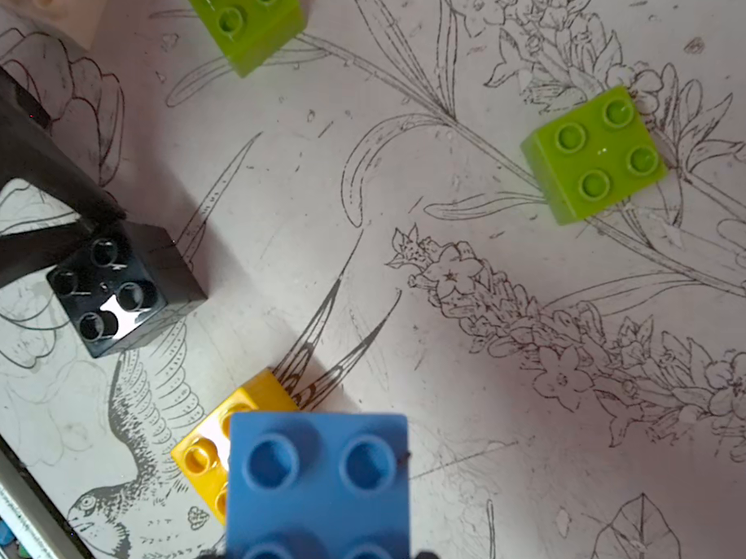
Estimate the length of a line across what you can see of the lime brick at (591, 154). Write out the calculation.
Real size ~ 3.1 cm
Edge pixels: (570, 111), (615, 202)
Size in the image = sqrt((615 - 570)**2 + (202 - 111)**2) = 102 px
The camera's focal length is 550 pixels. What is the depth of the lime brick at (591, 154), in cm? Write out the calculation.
Distance from the camera = focal length * real size / size in the image = 550 * 3.1 / 102 = 16.7 cm
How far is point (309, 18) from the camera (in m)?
0.210
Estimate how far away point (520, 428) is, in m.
0.199
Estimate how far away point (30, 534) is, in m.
0.222
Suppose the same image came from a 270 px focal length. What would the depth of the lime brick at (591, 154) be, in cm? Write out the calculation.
Distance from the camera = focal length * real size / size in the image = 270 * 3.1 / 102 = 8.2 cm
